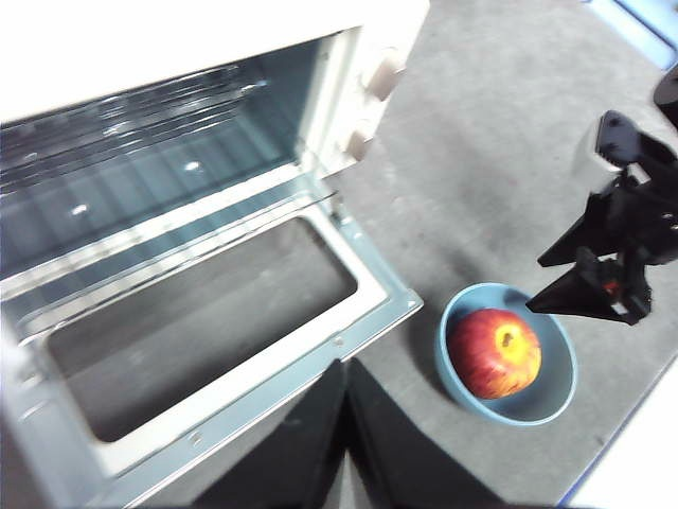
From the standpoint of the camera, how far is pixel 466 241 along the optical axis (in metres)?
0.522

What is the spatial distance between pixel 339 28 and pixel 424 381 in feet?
0.963

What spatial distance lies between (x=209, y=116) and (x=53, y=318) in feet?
0.735

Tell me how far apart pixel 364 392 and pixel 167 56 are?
0.722 feet

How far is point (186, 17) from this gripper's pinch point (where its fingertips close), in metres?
0.202

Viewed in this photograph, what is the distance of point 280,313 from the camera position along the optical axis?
42.4 centimetres

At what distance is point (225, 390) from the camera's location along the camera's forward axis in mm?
342

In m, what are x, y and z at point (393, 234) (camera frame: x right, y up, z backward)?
(0.048, 0.021, -0.501)

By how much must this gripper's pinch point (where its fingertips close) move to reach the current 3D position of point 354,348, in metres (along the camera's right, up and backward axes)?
(0.005, -0.044, -0.258)

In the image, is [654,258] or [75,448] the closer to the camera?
[75,448]

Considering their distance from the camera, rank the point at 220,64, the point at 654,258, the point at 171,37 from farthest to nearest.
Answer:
1. the point at 654,258
2. the point at 220,64
3. the point at 171,37

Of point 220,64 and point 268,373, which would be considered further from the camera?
point 268,373

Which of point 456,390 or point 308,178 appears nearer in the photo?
point 456,390

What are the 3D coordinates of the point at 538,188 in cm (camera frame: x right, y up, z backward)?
(23.5, 8.2, -59.3)

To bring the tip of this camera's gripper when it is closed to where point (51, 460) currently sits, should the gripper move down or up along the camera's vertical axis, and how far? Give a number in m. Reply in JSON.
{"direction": "down", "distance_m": 0.095}

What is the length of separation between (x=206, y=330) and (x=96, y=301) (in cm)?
8.7

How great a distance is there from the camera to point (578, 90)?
2.370 ft

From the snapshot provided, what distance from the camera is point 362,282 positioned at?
42.4 centimetres

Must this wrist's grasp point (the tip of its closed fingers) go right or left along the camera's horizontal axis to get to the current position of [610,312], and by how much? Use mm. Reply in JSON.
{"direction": "right", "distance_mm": 191}

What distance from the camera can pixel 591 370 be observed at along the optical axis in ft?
1.576

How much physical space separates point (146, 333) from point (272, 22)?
0.254 meters

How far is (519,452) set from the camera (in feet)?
1.375

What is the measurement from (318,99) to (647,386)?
42.8cm

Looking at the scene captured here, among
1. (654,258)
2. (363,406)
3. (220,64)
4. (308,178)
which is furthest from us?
(308,178)

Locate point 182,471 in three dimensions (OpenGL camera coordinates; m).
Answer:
(-0.105, -0.138, -0.309)

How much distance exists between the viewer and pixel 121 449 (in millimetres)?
308

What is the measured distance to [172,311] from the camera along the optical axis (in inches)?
15.74
